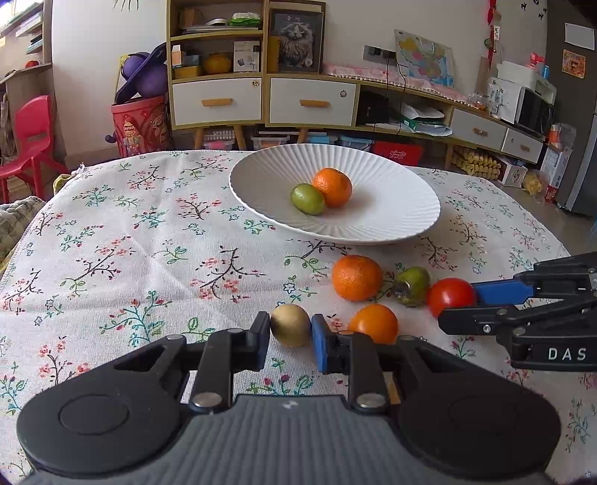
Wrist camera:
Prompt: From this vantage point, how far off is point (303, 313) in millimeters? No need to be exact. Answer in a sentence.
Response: It's roughly 153 millimetres from the lens.

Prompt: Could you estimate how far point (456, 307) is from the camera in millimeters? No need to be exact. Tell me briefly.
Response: Close to 149 millimetres.

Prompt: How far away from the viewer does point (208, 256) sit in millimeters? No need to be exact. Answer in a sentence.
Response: That's 224 millimetres.

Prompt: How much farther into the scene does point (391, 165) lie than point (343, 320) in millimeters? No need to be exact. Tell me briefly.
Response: Estimated 132 millimetres.

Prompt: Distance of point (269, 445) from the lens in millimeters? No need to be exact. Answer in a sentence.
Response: Its depth is about 46 millimetres.

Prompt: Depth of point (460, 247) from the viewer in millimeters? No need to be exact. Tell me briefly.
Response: About 267 millimetres from the camera.

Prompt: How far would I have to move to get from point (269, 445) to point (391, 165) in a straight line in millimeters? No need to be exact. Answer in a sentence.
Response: I get 338 millimetres.

